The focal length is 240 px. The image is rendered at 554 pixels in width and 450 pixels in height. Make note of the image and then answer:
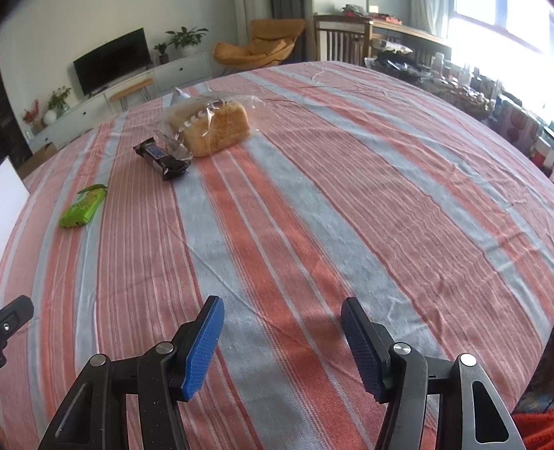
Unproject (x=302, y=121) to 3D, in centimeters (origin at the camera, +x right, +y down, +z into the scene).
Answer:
(3.1, -12.9, 27.7)

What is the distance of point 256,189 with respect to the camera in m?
0.194

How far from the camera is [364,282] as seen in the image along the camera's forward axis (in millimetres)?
132

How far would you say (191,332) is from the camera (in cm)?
8.3

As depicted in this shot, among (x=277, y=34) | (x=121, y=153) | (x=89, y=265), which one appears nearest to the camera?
(x=89, y=265)

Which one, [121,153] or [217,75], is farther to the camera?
[217,75]

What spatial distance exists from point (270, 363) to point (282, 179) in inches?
5.60

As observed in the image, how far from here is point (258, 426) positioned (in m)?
0.084

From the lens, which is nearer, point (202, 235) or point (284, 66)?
point (202, 235)

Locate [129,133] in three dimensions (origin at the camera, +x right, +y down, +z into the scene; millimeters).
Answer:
(-248, -157, 330)

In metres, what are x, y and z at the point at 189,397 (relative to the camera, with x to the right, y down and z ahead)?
(-0.028, 0.054, 0.058)

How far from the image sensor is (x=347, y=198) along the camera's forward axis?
0.590ft

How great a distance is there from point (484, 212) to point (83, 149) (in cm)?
61.0

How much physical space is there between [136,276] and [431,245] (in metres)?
0.209

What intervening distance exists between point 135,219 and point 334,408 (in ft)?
0.664

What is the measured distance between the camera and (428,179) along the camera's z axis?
0.628 ft

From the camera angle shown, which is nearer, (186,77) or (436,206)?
(436,206)

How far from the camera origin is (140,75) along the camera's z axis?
187.7 centimetres

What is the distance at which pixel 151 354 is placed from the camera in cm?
6.6

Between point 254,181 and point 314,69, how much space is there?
0.456 m

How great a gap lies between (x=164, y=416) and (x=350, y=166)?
21.7 cm

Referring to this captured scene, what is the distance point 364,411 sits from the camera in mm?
84

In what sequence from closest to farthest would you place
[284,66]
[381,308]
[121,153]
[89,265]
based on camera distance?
[381,308] → [89,265] → [121,153] → [284,66]
